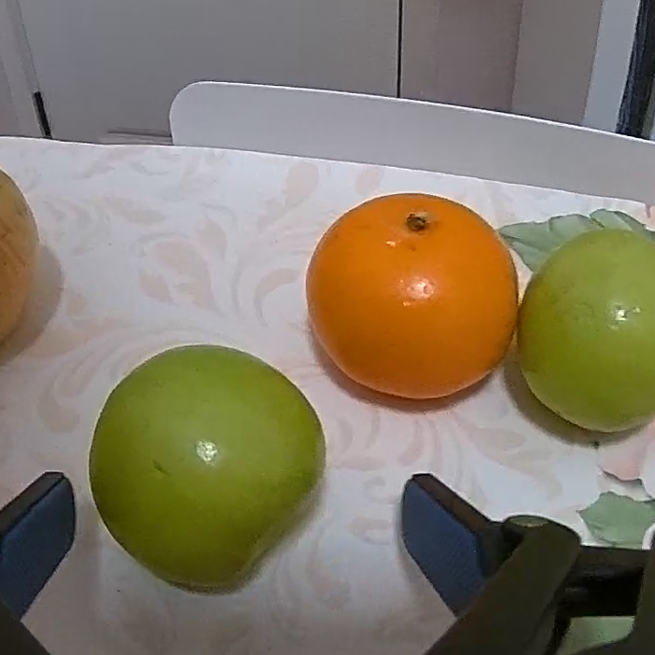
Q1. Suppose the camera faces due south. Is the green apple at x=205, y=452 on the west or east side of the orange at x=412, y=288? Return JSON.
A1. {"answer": "east"}

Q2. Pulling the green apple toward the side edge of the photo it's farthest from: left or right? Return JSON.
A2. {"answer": "right"}

